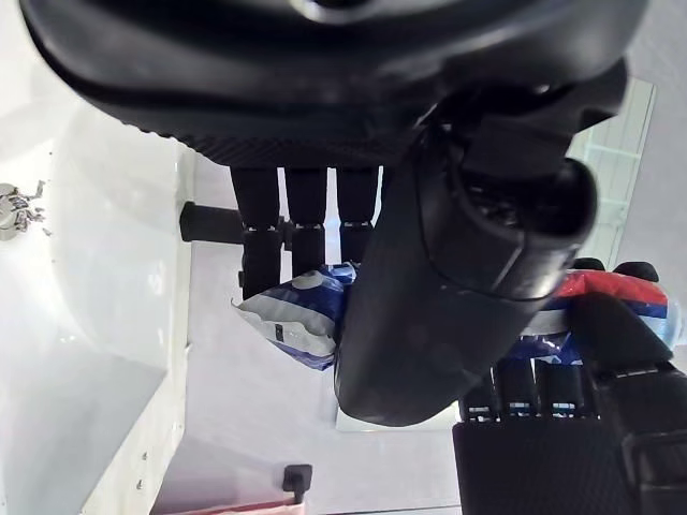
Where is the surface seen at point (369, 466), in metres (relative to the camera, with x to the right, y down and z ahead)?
(0.020, 0.414, 0.693)

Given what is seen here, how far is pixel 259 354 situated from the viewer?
602mm

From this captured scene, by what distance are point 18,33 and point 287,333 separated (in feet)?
1.403

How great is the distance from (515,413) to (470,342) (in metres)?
0.130

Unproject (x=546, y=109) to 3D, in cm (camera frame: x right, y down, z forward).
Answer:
(2.6, -2.2, 4.6)

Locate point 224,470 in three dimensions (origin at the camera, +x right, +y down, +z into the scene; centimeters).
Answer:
(-25.8, 38.2, 62.5)

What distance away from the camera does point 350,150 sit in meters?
0.073

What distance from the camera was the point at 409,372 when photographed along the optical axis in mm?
68

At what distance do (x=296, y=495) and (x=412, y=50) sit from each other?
760 mm

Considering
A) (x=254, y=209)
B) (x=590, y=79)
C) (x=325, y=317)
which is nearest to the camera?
(x=590, y=79)

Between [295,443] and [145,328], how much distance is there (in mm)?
368

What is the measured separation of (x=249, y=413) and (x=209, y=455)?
0.348 feet

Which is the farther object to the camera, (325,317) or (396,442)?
(396,442)

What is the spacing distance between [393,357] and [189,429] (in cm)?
67.7

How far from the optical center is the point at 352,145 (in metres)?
0.068

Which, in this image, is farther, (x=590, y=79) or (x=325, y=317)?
(x=325, y=317)

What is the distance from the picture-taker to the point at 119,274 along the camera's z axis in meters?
0.429

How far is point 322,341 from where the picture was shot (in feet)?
0.328

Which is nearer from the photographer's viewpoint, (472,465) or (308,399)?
(472,465)

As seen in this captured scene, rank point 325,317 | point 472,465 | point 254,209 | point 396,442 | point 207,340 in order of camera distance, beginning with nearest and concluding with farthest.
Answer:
point 325,317
point 254,209
point 472,465
point 207,340
point 396,442

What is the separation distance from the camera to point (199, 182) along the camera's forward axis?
0.529m

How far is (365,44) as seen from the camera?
0.040 metres

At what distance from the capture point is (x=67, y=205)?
0.393 meters
